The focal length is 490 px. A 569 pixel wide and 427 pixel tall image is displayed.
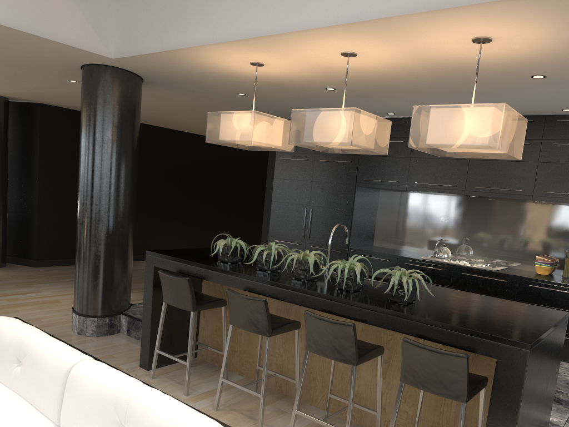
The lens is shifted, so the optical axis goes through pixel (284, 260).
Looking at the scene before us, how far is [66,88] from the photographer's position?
633 centimetres

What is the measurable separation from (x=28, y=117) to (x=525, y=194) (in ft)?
24.9

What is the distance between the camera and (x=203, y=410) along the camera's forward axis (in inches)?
147

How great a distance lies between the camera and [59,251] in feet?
28.5

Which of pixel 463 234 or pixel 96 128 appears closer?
pixel 96 128

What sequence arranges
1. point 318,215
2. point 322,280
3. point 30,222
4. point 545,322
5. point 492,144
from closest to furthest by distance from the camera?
1. point 492,144
2. point 545,322
3. point 322,280
4. point 318,215
5. point 30,222

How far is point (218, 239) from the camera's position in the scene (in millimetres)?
11688

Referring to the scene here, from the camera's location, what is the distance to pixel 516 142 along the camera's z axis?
3017 millimetres

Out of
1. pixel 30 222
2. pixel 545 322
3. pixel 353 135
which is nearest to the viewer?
pixel 545 322

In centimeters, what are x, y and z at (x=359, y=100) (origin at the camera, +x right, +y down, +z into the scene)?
(81, -172, 528)

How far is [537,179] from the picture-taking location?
516 cm

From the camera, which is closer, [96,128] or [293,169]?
[96,128]

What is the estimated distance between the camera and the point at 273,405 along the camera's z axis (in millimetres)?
3921

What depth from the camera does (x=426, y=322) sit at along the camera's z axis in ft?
9.02

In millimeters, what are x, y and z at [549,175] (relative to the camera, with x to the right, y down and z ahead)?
(2751, -876, 5086)

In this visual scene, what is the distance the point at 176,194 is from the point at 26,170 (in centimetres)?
303

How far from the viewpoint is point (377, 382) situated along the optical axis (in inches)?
142

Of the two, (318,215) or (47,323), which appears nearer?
(47,323)

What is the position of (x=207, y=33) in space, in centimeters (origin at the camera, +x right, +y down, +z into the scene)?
(-58, -172, 371)

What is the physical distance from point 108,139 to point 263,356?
2641mm

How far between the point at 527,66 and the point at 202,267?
2800 millimetres

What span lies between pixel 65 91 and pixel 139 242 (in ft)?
12.6

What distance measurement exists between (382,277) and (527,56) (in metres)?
1.88
